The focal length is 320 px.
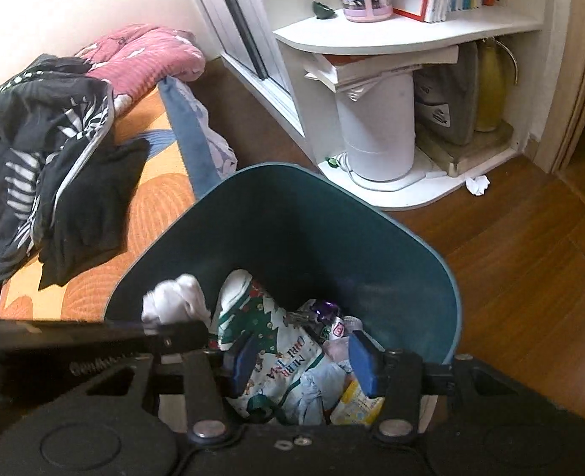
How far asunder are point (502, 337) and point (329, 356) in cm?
41.6

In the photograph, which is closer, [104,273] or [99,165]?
[104,273]

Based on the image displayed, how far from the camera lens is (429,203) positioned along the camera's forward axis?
2.398 ft

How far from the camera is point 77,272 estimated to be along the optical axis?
35.6cm

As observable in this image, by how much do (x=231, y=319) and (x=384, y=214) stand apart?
0.184 m

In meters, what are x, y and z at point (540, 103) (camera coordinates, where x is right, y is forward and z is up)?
(0.619, 0.562, 0.361)

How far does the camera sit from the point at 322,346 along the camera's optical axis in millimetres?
389

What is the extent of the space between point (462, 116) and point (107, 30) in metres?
1.581

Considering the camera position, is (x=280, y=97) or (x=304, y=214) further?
(x=280, y=97)

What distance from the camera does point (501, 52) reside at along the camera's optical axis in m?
0.521

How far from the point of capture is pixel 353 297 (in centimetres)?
36.8

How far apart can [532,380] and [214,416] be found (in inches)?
26.50

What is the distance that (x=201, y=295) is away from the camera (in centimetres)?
18.8

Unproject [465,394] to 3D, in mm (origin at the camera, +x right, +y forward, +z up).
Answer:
(42, 62, -37)

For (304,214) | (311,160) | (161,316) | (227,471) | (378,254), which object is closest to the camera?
(227,471)

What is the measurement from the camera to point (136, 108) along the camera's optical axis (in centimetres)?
56.8

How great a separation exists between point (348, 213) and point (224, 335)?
0.560 feet

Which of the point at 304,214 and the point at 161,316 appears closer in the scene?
the point at 161,316

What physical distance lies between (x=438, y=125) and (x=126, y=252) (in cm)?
72.5

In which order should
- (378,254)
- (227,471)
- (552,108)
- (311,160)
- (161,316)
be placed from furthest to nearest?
(311,160), (552,108), (378,254), (161,316), (227,471)

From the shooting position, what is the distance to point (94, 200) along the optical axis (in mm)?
370

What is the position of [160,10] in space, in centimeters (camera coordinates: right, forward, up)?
(-66.7, 117.2, 114.8)

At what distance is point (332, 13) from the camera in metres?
0.519
